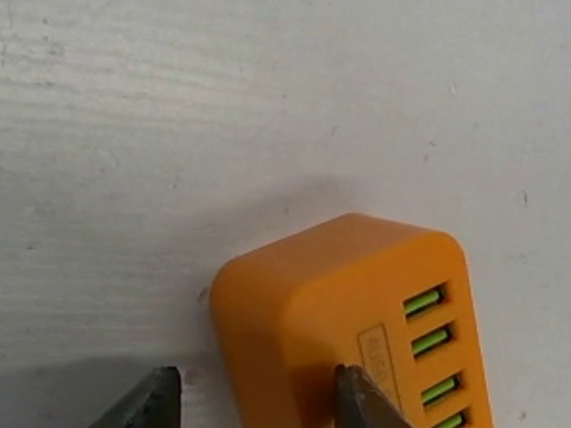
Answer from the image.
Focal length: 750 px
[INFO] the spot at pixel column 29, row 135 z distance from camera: 14.3 centimetres
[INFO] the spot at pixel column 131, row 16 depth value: 15.1 centimetres
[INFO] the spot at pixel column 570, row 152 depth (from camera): 22.0 centimetres
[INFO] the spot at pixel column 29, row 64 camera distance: 14.2 centimetres
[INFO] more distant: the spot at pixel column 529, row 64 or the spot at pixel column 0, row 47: The spot at pixel column 529, row 64
